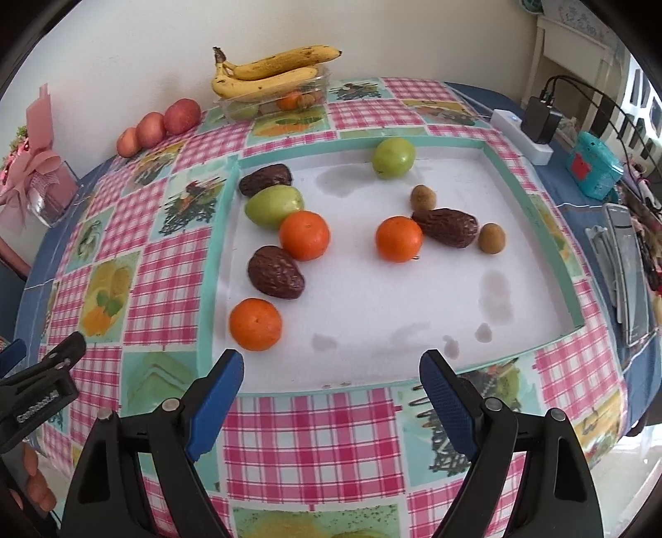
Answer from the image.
the tray at pixel (524, 276) distance to camera (inches) ... 7.0
closer one (the spot at (454, 415), the spot at (536, 246)) ... spot at (454, 415)
depth to the spot at (302, 135) (inches) ... 11.3
distance from camera to the spot at (220, 119) (inches) ... 14.9
the spot at (449, 305) distance from viewpoint (inches) ... 7.0
the spot at (308, 72) camera range (inches) ... 11.7
